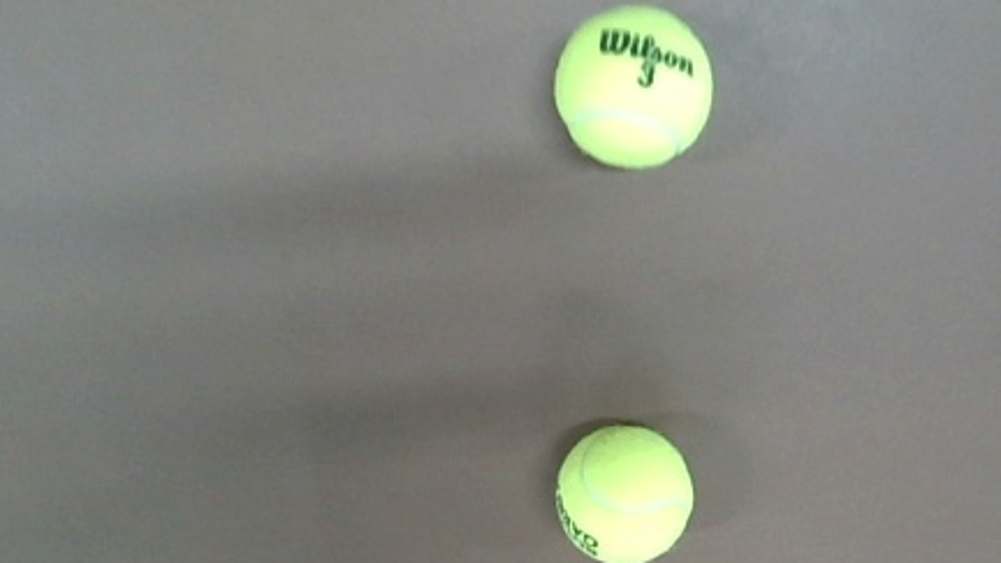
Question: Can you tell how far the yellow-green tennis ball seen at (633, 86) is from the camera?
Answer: 36.0 cm.

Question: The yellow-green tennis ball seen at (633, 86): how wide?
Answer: 6.6 cm.

